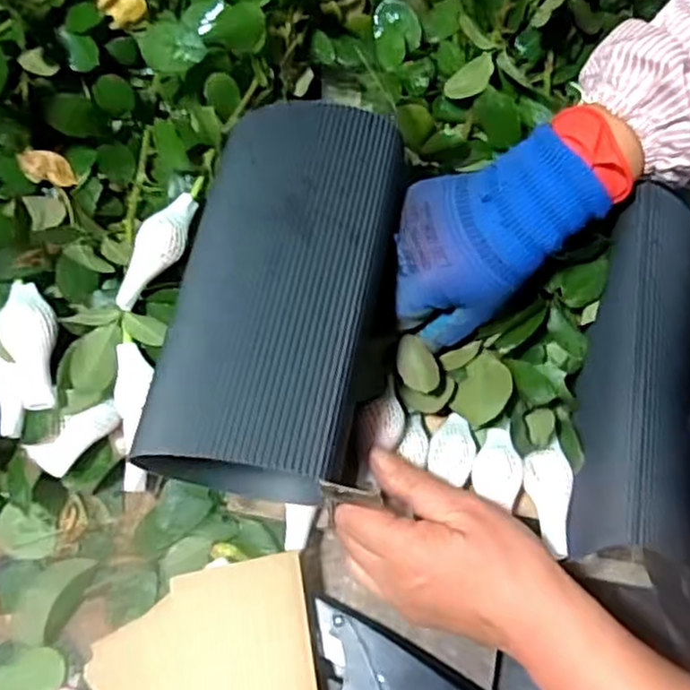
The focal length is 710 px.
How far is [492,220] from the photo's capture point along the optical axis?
40.5 cm

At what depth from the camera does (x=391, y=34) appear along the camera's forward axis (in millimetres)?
591

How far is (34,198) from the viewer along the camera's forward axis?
0.51 meters

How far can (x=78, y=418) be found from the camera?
0.49 meters

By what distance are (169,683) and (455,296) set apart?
29.1cm

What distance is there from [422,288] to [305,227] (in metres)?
0.08

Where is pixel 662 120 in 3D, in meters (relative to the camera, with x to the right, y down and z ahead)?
(0.182, -0.129, 0.381)

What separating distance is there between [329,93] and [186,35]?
0.443ft

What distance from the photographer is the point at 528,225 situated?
15.91 inches

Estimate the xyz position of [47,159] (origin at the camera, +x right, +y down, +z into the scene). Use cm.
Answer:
(-20.5, -13.1, 51.3)

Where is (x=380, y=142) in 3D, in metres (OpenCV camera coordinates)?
(0.022, -0.118, 0.401)

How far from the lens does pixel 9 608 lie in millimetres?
505

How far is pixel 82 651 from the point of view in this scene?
1.612 feet

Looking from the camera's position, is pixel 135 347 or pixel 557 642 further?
pixel 135 347

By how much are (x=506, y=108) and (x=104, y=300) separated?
0.31m

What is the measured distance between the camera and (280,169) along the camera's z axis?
397 mm

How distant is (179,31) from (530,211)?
0.28 metres

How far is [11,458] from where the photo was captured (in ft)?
1.72

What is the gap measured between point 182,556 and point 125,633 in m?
0.06
